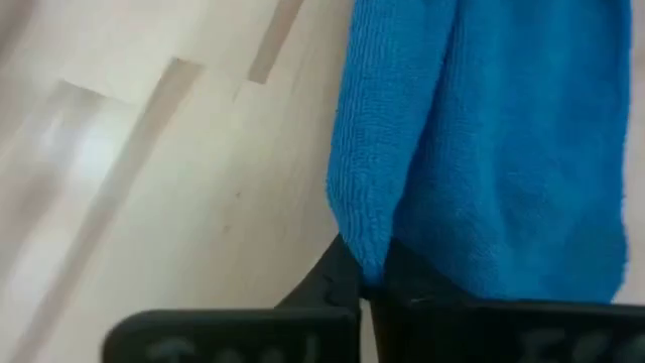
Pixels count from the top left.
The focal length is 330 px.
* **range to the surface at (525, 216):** 4.2 in.
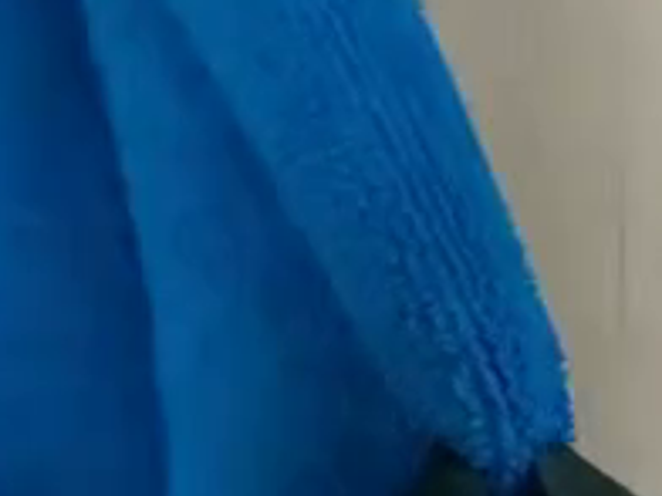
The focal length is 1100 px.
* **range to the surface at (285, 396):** 3.9 in.
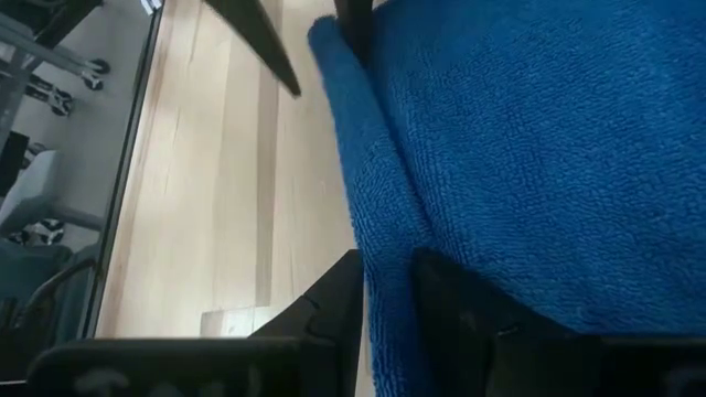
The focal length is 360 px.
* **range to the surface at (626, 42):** 3.8 in.
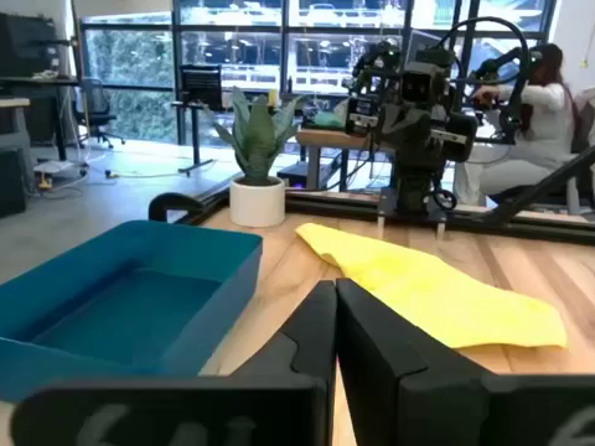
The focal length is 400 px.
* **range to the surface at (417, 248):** 24.8 in.
